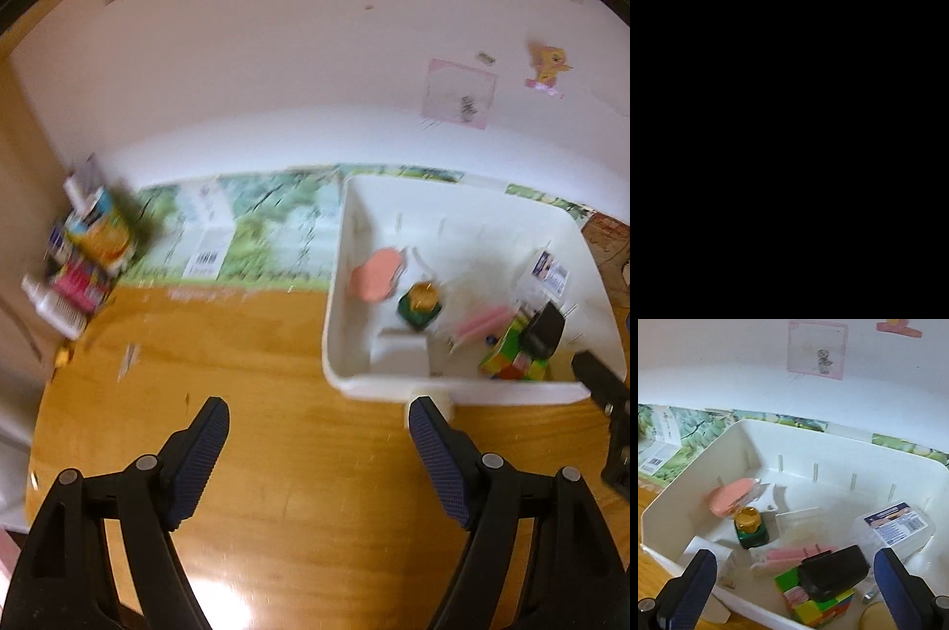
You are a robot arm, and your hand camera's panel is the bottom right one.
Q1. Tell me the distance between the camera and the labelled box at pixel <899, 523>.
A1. 25.8 centimeters

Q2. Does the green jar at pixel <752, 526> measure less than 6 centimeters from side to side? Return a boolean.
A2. true

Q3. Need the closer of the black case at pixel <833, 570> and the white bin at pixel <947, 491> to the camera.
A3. the black case

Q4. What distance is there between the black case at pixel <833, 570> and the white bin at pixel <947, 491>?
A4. 17.1 centimeters

